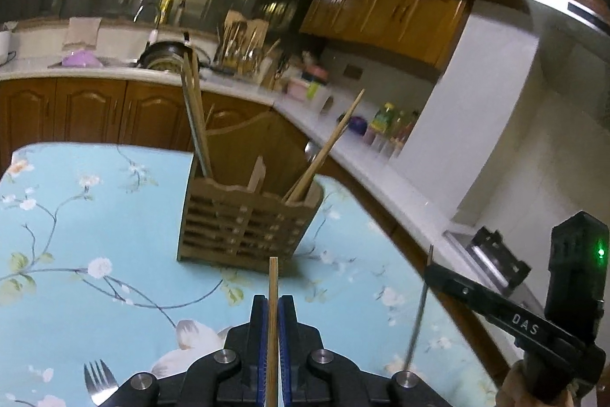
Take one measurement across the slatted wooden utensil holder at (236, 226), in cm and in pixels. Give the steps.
Actual size ≈ 13.6 cm
Edge pixels: (183, 207), (304, 233)
Size in the image = sqrt((304 - 183)^2 + (233 - 207)^2) = 124 px
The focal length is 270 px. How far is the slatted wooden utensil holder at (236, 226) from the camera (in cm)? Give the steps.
Depth = focal length * actual size / size in the image = 270 * 13.6 / 124 = 29.6 cm
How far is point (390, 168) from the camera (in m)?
0.971
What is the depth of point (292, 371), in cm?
7.4
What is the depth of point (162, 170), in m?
0.462
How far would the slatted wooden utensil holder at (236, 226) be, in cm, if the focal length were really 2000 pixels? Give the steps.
Depth = focal length * actual size / size in the image = 2000 * 13.6 / 124 = 219.4 cm
